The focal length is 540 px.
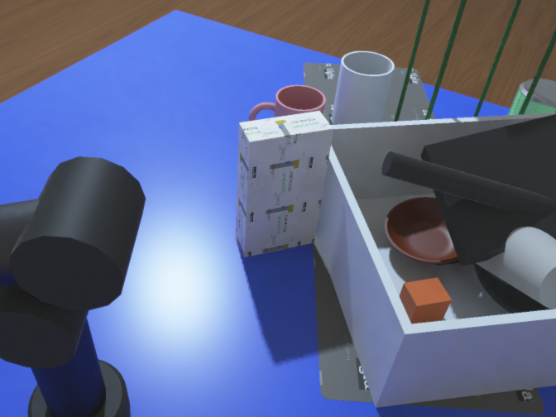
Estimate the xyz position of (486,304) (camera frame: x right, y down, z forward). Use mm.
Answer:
(233, 107, 625)

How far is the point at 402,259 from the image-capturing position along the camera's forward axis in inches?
26.22

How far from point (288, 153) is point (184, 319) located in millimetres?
210

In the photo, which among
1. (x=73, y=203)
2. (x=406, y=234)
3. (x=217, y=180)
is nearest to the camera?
(x=73, y=203)

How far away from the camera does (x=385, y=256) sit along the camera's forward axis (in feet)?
2.188

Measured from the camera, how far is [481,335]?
46.5 cm

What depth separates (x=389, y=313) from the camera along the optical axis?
18.55 inches

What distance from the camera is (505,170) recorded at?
0.580 metres

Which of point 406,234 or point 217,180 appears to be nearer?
point 406,234

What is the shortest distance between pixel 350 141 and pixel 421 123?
0.294 ft

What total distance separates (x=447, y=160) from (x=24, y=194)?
0.533 meters

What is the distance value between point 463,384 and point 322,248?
22.2cm

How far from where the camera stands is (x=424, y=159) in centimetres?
60.7

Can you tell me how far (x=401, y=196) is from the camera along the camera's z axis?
0.754 m

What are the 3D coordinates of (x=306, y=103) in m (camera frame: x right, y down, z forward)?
(0.041, -0.154, 0.792)

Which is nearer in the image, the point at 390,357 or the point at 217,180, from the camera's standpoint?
the point at 390,357

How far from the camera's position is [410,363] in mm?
476
